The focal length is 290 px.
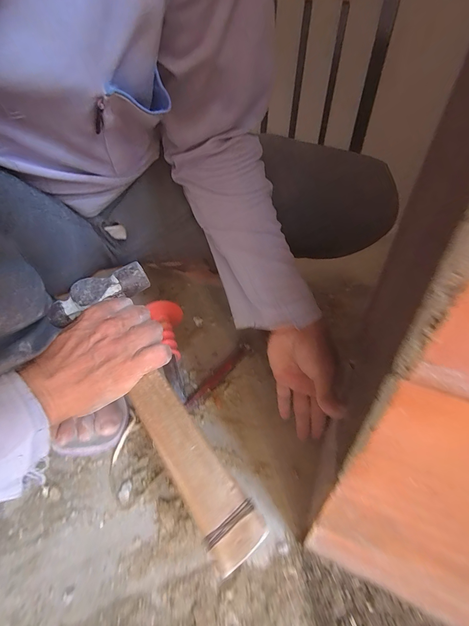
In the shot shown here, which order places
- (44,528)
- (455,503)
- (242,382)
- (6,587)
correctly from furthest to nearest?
(242,382)
(44,528)
(6,587)
(455,503)

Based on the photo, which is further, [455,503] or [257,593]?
[257,593]

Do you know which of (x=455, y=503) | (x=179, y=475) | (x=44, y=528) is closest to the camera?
(x=455, y=503)

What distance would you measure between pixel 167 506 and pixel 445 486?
0.260 m

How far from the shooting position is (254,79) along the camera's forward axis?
0.235m

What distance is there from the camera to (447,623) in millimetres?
229

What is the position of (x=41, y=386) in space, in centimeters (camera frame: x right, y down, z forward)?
(-15.7, 6.0, 23.4)

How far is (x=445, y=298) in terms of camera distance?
0.331 feet

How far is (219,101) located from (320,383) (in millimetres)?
277

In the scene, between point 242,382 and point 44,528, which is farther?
point 242,382

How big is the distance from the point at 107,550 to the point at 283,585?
0.167 m

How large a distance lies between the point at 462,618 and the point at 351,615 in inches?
3.21

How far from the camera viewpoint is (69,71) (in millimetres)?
159

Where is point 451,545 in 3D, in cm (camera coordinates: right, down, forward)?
(13.4, 14.3, 17.7)

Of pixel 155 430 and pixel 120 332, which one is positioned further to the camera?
pixel 120 332

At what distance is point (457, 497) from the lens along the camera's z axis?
153 millimetres

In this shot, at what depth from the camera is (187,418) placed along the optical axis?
0.243m

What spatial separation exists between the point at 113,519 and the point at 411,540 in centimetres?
27.1

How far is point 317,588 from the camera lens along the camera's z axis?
25.4cm

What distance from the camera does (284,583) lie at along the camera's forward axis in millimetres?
258

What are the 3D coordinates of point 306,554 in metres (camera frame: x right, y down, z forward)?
(0.069, 0.228, 0.272)

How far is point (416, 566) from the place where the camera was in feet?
0.675

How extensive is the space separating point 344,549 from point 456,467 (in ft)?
0.521
